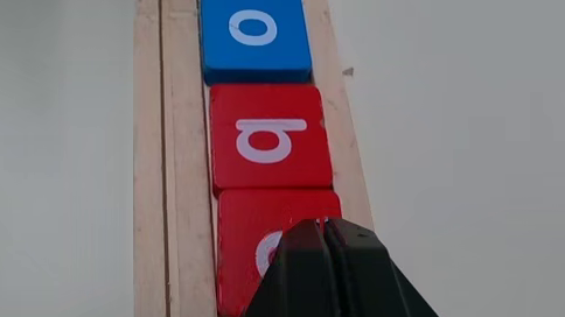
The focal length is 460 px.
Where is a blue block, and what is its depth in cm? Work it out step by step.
Pixel: (255, 40)
Edges: (201, 35), (306, 33)
Apparent size = sqrt((306 - 201)**2 + (35 - 33)**2) = 105 px
True size ~ 3.2 cm
Depth = focal length * true size / apparent size = 460 * 3.2 / 105 = 14.0 cm
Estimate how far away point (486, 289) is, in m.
0.14
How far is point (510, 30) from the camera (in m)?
0.18
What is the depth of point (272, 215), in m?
0.11
